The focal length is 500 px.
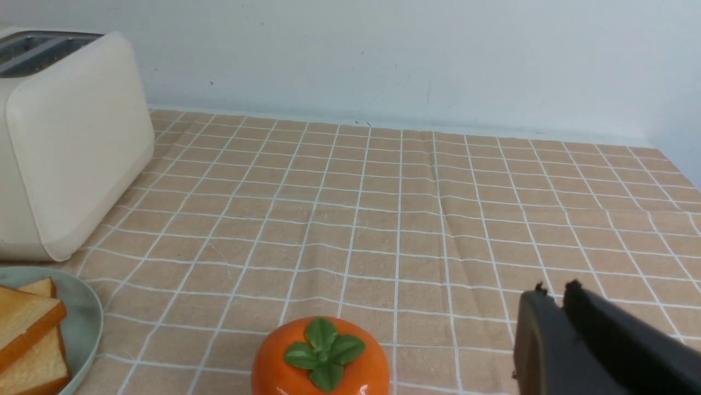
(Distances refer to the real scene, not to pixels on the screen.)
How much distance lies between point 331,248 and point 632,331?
42.4 cm

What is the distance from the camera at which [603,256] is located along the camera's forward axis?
0.511 metres

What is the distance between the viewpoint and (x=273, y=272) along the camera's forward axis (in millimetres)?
472

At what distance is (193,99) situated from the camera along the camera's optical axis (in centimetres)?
82.2

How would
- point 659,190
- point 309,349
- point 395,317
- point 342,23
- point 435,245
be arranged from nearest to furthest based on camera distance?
point 309,349 < point 395,317 < point 435,245 < point 659,190 < point 342,23

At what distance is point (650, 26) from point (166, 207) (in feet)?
2.255

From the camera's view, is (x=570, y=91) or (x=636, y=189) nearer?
(x=636, y=189)

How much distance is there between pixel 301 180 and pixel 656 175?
47.3cm

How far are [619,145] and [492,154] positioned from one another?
0.689ft

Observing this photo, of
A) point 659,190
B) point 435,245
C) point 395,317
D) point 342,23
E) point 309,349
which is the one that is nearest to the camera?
point 309,349

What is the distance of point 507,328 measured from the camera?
420 millimetres

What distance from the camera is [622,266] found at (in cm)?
49.7

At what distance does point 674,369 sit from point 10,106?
0.440 meters

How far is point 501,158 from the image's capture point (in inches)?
27.57

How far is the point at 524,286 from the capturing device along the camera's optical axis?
46.7cm

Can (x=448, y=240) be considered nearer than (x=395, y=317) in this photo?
No

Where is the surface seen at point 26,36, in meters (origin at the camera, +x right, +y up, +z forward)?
(-0.342, 0.174, 0.508)

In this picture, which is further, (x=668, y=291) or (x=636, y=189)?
(x=636, y=189)

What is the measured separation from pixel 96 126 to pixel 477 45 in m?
0.521

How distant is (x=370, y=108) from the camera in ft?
2.643

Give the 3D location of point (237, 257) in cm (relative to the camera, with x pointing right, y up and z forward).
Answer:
(-12.1, -5.0, 48.9)

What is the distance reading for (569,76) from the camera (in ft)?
2.449

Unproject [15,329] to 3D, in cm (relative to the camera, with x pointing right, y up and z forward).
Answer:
(-24.4, -8.7, 35.1)
